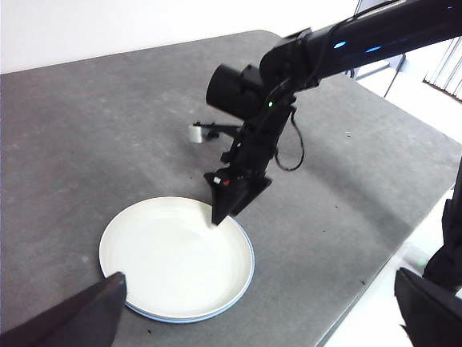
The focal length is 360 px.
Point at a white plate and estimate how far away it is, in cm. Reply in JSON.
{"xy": [187, 268], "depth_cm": 51.4}
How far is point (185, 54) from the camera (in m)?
0.977
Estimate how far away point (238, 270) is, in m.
0.522
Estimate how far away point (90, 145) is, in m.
0.646
